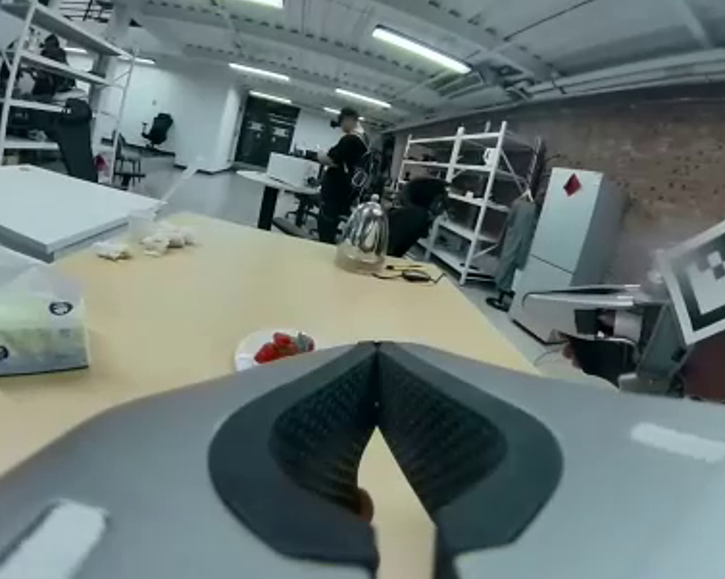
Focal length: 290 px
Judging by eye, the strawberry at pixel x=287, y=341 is 44 centimetres from the camera.
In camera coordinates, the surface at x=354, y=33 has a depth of 276 centimetres.
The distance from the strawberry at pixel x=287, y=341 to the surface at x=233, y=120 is 556 centimetres.
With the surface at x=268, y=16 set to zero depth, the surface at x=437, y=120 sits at 159 centimetres.
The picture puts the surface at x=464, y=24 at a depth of 197 centimetres.
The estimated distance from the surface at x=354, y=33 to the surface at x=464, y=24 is 156 centimetres.
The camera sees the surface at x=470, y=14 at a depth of 185 centimetres.
